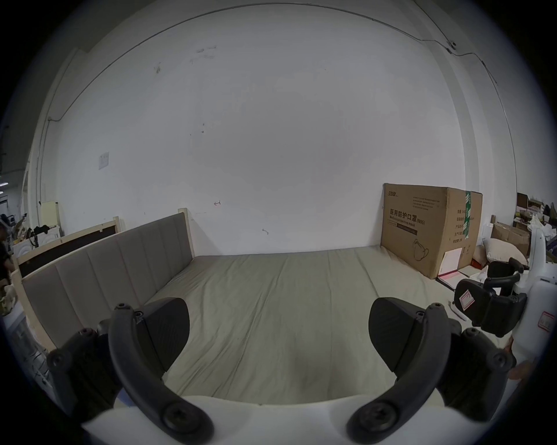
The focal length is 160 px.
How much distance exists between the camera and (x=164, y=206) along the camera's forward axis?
3.613ft

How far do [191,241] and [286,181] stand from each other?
2.762ft

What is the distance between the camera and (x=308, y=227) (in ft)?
3.780

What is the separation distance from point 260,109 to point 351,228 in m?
1.090

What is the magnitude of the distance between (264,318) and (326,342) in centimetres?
24.2

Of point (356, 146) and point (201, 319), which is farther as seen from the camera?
point (356, 146)

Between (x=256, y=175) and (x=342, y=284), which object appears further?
(x=256, y=175)

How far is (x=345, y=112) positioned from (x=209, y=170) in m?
1.075

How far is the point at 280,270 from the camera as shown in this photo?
913 millimetres

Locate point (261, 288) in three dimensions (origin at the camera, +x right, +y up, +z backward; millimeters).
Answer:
(-83, -312, -743)

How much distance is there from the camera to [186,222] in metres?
1.091

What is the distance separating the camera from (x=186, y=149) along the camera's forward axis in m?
1.017

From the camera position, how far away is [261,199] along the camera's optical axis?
1108 millimetres

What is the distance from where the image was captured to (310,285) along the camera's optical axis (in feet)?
2.457

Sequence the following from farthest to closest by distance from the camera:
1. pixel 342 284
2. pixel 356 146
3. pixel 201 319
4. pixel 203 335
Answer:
pixel 356 146 → pixel 342 284 → pixel 201 319 → pixel 203 335

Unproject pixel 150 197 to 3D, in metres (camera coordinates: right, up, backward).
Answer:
(-1.059, 0.216, -1.082)

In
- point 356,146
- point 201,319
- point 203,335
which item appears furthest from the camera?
point 356,146

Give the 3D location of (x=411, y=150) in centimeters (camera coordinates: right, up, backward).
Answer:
(112.5, 61.8, -101.1)

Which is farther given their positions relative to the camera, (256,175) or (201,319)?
(256,175)

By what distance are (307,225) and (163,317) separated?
1.121 meters

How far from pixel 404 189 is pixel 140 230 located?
60.36 inches

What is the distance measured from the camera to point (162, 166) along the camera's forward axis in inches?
40.70

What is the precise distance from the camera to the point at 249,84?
91.6 cm
